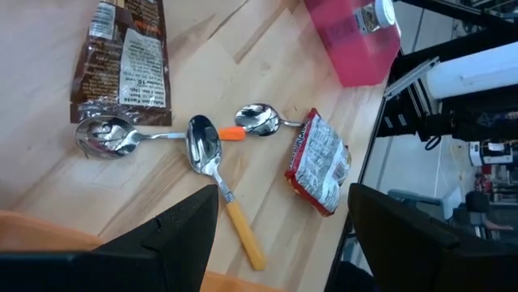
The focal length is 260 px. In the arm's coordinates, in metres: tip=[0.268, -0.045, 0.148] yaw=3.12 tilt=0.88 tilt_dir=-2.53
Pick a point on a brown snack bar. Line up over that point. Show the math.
Brown snack bar: pixel (121, 86)
Going straight down, the gripper lands at: (142, 188)
Error right in the picture ≈ -0.023 m
Error up in the picture ≈ 0.084 m
Picture right, in the arm's axes = (cos(yaw), sin(yaw)) = (cos(3.12), sin(3.12)) = (-1.000, 0.022)
Picture up, in the arm's axes = (-sin(yaw), cos(yaw)) = (-0.022, -1.000)
Move = error right × picture right + error up × picture up = -0.023 × (-1.000, 0.022) + 0.084 × (-0.022, -1.000) = (0.021, -0.085) m
Goal = tip + move = (0.268, -0.045) + (0.021, -0.085) = (0.289, -0.130) m
Distance to move = √(0.021² + (-0.085)²) = 0.088 m
Lined up to begin with (within 0.02 m)? 0.088 ≥ 0.02, so no
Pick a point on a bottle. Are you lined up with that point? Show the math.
Bottle: pixel (354, 23)
Going straight down, the gripper lands at: (142, 188)
Error right in the picture ≈ 0.287 m
Error up in the picture ≈ 0.250 m
Picture right, in the arm's axes = (cos(yaw), sin(yaw)) = (cos(3.12), sin(3.12)) = (-1.000, 0.022)
Picture up, in the arm's axes = (-sin(yaw), cos(yaw)) = (-0.022, -1.000)
Move = error right × picture right + error up × picture up = 0.287 × (-1.000, 0.022) + 0.250 × (-0.022, -1.000) = (-0.292, -0.244) m
Goal = tip + move = (0.268, -0.045) + (-0.292, -0.244) = (-0.024, -0.289) m
Distance to move = √((-0.292)² + (-0.244)²) = 0.381 m
Lined up (within 0.02 m)? 0.381 ≥ 0.02, so no
